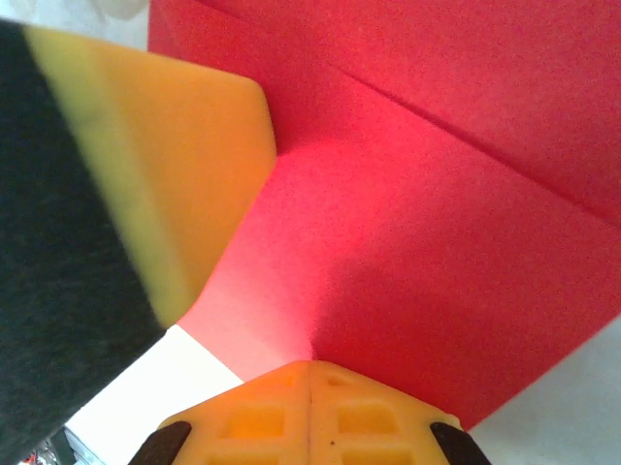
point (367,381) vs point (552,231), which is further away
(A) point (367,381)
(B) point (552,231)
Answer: A
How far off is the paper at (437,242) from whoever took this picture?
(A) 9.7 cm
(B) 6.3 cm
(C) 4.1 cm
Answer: B
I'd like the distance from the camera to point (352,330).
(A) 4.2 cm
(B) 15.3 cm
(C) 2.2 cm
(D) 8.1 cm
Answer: D
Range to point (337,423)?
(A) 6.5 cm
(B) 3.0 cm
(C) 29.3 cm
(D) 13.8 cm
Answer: A
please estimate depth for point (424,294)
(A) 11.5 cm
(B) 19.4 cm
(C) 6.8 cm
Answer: C
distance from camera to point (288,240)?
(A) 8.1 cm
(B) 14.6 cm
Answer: A
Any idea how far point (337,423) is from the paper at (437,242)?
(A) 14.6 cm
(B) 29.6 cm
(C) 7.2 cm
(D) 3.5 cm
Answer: D
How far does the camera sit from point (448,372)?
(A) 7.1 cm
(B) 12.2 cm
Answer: A
